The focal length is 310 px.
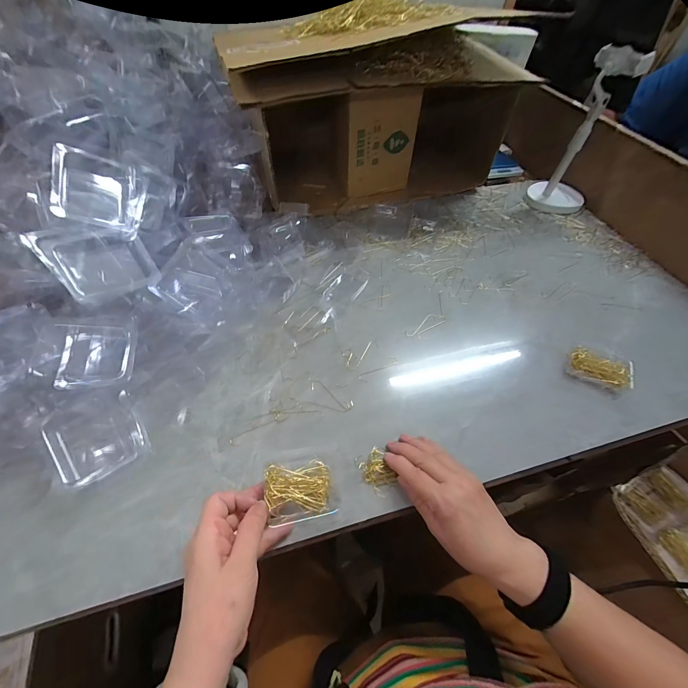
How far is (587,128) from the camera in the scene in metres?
0.623

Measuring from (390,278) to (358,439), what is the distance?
304 millimetres

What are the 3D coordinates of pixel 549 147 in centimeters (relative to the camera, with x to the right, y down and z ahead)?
(52.3, -49.9, 79.6)

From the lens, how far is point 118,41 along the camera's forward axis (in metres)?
0.518

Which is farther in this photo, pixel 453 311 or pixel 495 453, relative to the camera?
pixel 453 311

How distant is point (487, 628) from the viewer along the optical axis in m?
0.396

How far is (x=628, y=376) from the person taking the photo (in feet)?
1.413

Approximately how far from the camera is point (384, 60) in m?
0.508

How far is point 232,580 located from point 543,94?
3.775ft

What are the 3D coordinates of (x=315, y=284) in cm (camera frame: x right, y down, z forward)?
(-4.9, -10.1, 53.4)

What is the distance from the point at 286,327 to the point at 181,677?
0.366 m

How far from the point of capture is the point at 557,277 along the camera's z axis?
0.585 m

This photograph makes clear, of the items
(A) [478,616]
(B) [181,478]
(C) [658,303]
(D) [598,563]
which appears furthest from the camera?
(C) [658,303]

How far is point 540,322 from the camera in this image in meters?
0.510

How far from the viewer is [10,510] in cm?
33.2

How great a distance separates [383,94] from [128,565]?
78.0 cm

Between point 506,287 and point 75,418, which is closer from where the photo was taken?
point 75,418

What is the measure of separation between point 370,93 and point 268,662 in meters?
0.868

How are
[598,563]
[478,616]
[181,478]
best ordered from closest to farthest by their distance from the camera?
[181,478] → [478,616] → [598,563]

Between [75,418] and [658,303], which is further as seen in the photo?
[658,303]

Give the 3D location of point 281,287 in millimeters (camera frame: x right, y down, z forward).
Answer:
(-106, -95, 528)

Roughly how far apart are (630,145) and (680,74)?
42.4cm

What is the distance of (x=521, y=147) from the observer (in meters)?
0.902
